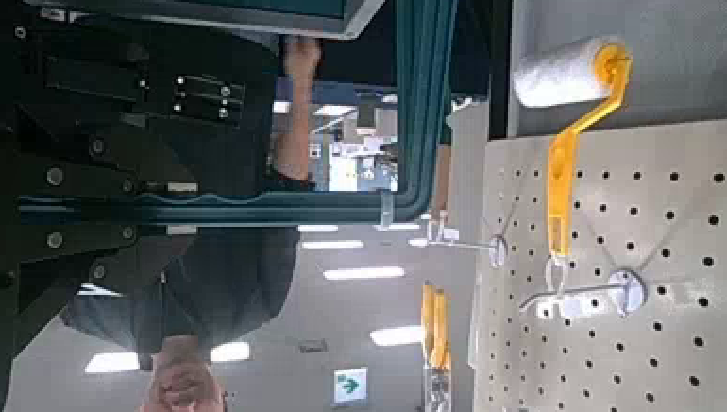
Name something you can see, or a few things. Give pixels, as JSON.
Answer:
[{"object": "teal handle bar", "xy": [301, 208]}]

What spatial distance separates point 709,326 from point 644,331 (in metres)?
0.049

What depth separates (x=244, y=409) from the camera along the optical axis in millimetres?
3257

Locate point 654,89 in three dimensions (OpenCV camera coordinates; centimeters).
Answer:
(25.1, -10.1, 35.3)

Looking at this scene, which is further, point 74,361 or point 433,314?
point 74,361

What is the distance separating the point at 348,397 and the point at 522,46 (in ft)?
10.869

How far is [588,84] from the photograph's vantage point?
0.274 meters

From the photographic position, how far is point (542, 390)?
16.82 inches

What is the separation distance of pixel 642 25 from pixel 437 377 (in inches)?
16.12

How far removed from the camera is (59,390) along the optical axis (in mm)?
2946

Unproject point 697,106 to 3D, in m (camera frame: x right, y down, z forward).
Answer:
(0.261, -0.078, 0.319)

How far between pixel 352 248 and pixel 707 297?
12.107ft

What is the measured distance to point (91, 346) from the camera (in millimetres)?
3013

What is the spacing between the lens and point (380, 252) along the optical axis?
3.955 meters

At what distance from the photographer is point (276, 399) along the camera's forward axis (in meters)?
3.306

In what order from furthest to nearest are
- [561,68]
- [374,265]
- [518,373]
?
[374,265] > [518,373] > [561,68]

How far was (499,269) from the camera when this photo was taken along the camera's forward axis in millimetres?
499

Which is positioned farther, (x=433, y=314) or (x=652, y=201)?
(x=433, y=314)
